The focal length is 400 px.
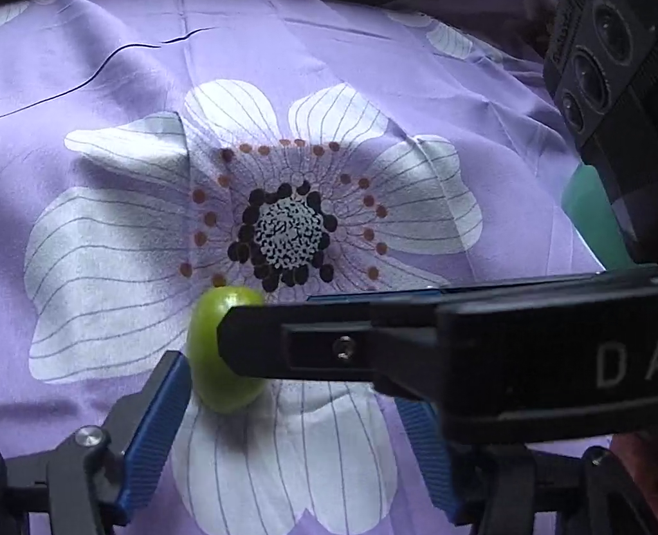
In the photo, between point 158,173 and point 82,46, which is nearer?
point 158,173

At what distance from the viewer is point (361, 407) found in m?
0.15

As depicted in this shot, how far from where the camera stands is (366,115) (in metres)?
0.22

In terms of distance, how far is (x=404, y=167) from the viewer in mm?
203

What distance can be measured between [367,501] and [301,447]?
0.03m

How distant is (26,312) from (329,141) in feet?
0.52

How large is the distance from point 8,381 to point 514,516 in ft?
0.48

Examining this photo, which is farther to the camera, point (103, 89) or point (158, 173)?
point (103, 89)

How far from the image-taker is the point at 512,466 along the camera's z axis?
0.07 m

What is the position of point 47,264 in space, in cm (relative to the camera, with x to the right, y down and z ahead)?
(-10.0, -0.1, 11.5)

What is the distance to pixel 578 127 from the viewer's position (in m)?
0.12

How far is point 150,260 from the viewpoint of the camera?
14.8 cm

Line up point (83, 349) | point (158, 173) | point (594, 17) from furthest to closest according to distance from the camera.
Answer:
point (158, 173), point (83, 349), point (594, 17)

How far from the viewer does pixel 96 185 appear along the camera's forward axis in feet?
0.47

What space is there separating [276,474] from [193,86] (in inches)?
8.37

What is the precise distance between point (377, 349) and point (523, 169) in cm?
22.6

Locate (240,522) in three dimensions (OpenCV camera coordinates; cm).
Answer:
(-2.7, 8.3, 10.7)

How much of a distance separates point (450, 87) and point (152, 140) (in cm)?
28.2

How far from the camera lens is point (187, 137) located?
16.4 cm

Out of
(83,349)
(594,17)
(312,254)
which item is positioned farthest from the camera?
(312,254)

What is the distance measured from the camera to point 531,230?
0.22m

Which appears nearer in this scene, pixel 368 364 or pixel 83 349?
pixel 368 364

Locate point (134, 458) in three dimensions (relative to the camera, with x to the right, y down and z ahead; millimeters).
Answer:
(-41, 42, 70)
